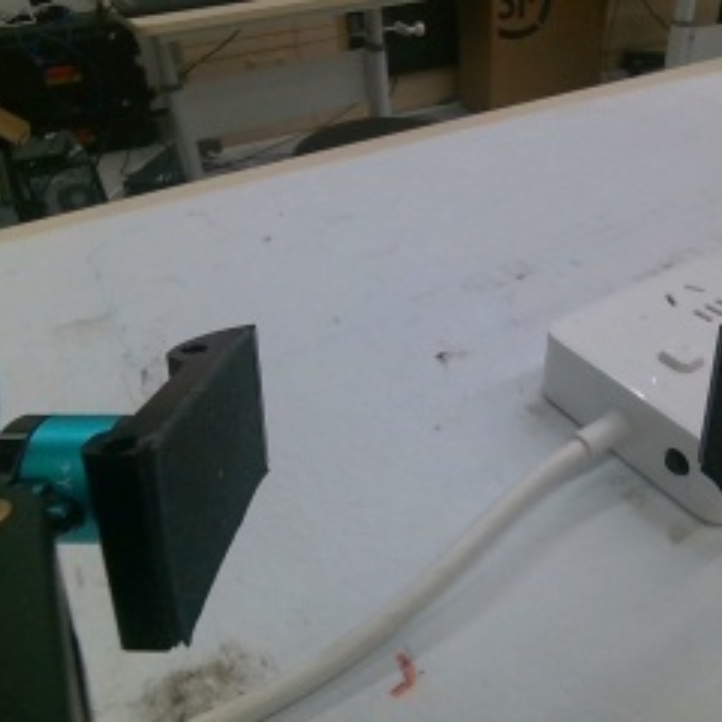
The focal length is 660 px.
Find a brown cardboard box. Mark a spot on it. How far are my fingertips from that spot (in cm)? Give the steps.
Where the fingertips would meet: pixel (483, 404), depth: about 11.4 cm
Brown cardboard box: pixel (530, 40), depth: about 254.9 cm
Forward = object depth - fingertip depth = 254.9 - 11.4 = 243.5 cm
Right of the fingertips: about 39.4 cm
Down from the fingertips: about -126.3 cm
Total distance = sqrt(forward^2 + right^2 + down^2) = sqrt(243.5^2 + 39.4^2 + (-126.3)^2) = 277.1 cm
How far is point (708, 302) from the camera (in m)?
0.250
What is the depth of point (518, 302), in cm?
31.2
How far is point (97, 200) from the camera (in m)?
1.543
